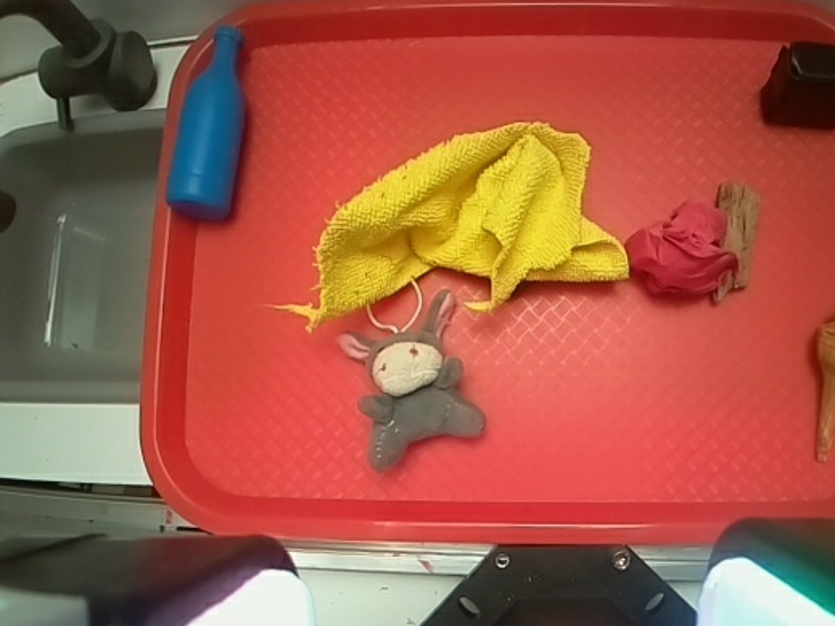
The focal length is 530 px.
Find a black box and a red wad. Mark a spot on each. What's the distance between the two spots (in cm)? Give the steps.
Black box: at (819, 84), depth ≈ 25.9 cm
Red wad: at (682, 253), depth ≈ 26.3 cm
Difference in the image plane ≈ 11.7 cm
Depth difference = 26.3 − 25.9 = 0.4 cm
Distance = √(difference in the image plane² + depth difference²) = √(11.7² + 0.4²) = 11.7 cm
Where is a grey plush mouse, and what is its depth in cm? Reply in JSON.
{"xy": [412, 387], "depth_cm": 27.0}
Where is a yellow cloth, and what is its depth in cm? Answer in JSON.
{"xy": [468, 218], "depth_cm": 27.9}
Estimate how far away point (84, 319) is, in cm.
31.0
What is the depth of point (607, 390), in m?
0.284
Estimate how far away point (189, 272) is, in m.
0.299
